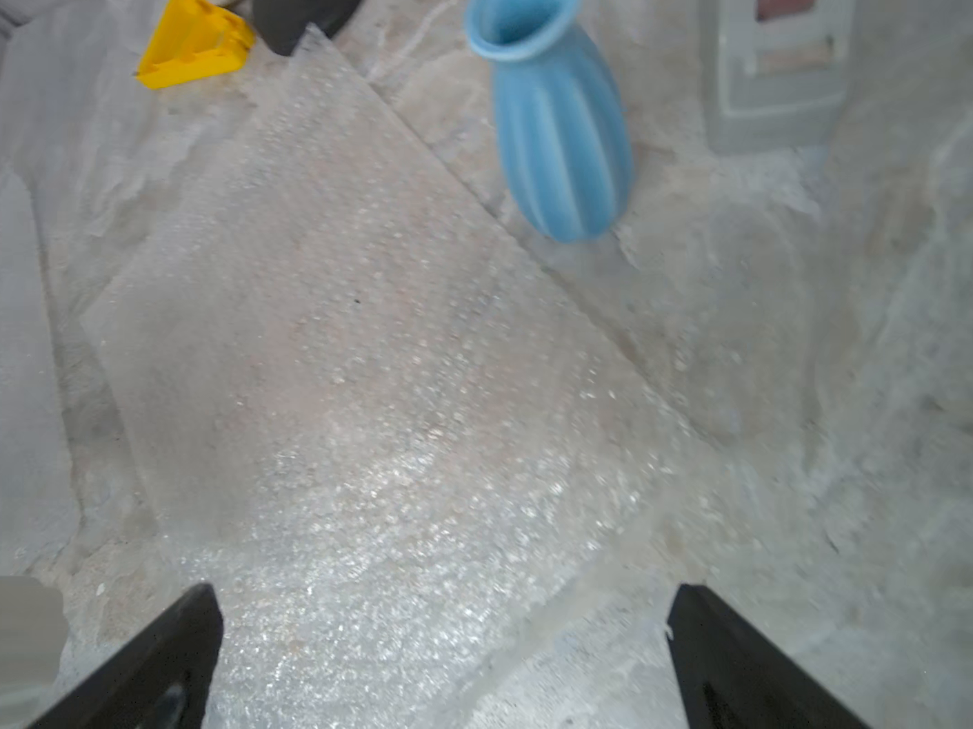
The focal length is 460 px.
- If motion from the tape dispenser's position to the blue vase's position continued one more equal step, would it end up to the right or left of the blue vase?
- Left
- To keep a tool well away from the tape dispenser, on which side of the blue vase should it wait, left or right in the image?
- Left
